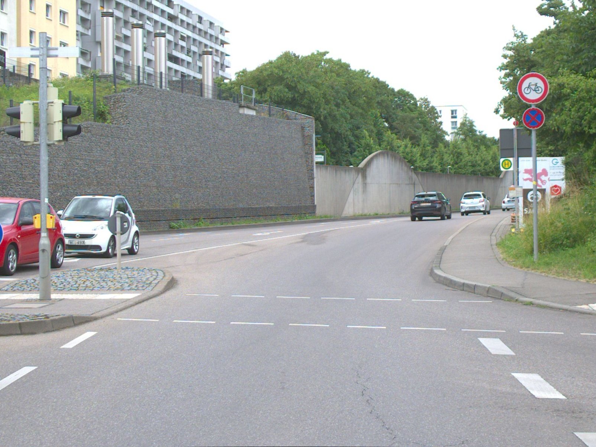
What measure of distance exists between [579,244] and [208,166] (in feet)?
114

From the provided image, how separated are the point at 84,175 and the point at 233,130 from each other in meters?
17.3

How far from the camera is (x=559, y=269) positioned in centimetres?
2304

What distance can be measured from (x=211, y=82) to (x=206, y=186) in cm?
1496

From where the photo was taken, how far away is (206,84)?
240 ft

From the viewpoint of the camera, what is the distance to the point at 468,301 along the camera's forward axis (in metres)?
19.1

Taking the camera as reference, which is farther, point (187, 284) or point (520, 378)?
point (187, 284)

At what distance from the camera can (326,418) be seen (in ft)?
29.4

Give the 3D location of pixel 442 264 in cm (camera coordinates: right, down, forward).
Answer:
(320, 90, 2831)

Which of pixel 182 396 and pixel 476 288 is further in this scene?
pixel 476 288

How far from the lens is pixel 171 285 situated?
20133 millimetres

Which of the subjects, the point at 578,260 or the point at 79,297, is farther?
the point at 578,260

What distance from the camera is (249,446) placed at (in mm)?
7947

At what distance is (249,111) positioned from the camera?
6643 cm

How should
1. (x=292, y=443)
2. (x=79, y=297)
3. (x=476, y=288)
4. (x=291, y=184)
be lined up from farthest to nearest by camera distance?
(x=291, y=184) → (x=476, y=288) → (x=79, y=297) → (x=292, y=443)

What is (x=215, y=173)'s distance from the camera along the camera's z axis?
60709 millimetres

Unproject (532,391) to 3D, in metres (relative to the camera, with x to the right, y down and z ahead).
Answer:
(1.92, 1.36, 10.48)

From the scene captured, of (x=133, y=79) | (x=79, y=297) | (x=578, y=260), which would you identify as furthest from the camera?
(x=133, y=79)

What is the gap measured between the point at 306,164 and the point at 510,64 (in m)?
29.2

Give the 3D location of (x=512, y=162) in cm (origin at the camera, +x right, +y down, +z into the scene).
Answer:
(687, -194, 4094)

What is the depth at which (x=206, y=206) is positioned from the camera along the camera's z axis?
192ft

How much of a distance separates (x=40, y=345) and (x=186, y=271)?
1152cm

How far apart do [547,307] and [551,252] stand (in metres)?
8.56
